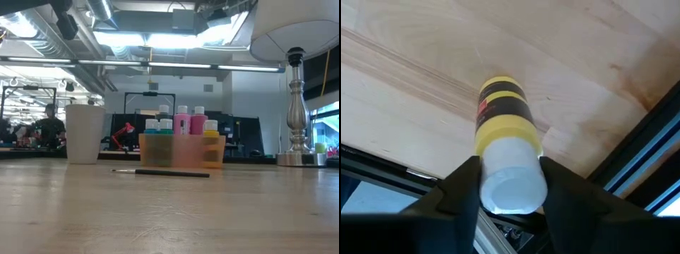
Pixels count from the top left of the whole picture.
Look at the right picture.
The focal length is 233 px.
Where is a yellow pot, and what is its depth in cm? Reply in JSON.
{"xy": [504, 139], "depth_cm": 10.0}
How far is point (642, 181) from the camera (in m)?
0.22
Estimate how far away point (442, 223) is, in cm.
5.0
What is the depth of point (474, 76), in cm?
16.7
